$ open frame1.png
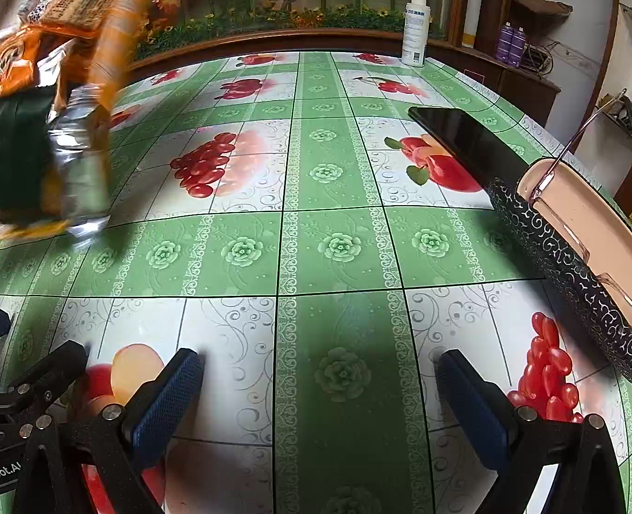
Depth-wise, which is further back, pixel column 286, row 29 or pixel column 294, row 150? Pixel column 286, row 29.
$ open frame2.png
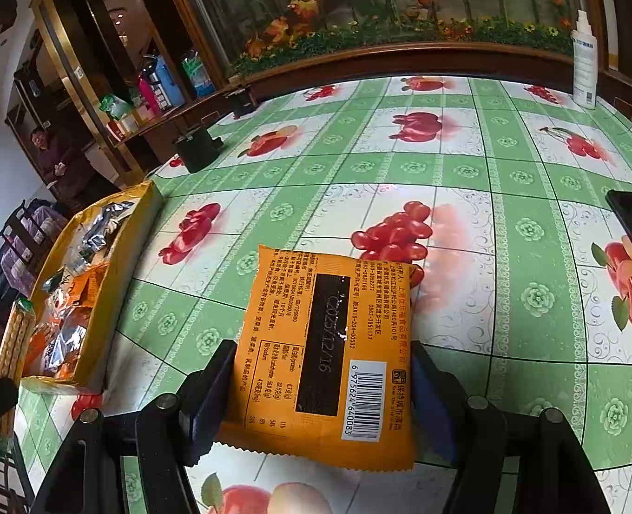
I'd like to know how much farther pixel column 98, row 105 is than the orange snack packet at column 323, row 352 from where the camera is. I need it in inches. About 50.4 inches.
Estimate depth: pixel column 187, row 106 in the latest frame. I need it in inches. About 50.6 inches.
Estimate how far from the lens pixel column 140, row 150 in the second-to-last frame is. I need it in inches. About 9.4 inches.
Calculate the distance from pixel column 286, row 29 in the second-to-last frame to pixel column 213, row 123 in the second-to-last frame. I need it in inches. About 42.0 inches.
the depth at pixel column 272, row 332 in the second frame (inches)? About 4.3 inches.
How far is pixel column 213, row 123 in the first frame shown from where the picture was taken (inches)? About 10.2 inches.
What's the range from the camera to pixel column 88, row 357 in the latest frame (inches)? About 6.8 inches.
